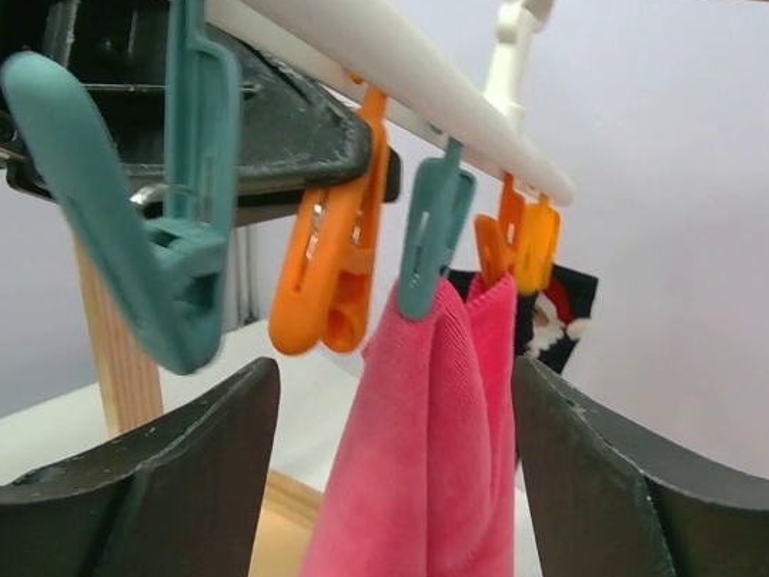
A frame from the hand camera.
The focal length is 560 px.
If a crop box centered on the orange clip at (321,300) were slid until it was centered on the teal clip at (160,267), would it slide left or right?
left

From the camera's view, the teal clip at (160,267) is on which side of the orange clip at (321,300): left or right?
left

